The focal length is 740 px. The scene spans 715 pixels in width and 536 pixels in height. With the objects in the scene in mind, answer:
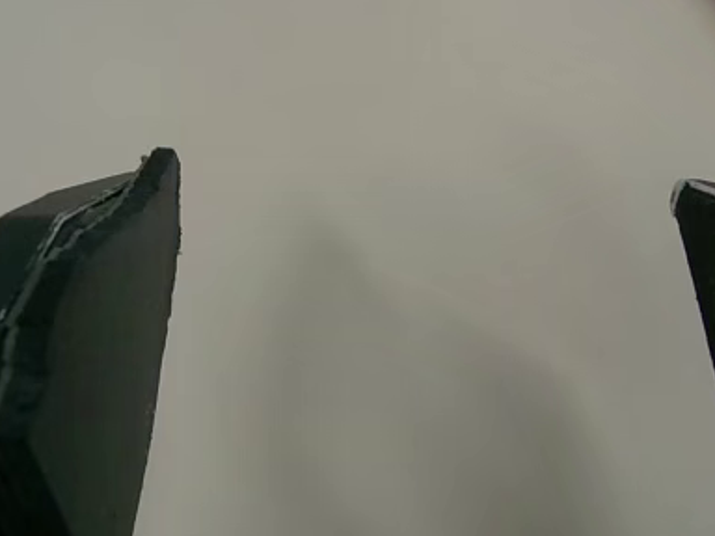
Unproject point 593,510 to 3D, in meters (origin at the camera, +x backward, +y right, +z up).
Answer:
(-0.106, 0.034, -0.035)

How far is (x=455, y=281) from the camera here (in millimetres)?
131

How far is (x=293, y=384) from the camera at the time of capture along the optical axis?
122 mm

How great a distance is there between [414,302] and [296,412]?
0.03m

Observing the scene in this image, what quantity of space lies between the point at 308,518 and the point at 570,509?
0.126ft

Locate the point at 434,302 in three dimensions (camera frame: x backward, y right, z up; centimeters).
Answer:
(-12.9, 1.3, -0.6)

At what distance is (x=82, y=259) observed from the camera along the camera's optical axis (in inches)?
2.55

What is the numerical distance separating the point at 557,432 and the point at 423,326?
2.8cm

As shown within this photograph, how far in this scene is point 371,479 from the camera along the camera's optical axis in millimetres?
114

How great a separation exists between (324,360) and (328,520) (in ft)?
0.09

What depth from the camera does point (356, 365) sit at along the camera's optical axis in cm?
12.3

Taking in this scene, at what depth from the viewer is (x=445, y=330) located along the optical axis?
0.414 feet

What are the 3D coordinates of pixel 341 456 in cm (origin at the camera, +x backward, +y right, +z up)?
(-11.6, -0.3, -2.9)

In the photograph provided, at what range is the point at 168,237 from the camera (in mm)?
93

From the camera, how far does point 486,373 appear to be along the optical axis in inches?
4.80

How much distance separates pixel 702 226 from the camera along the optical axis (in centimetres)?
9.1
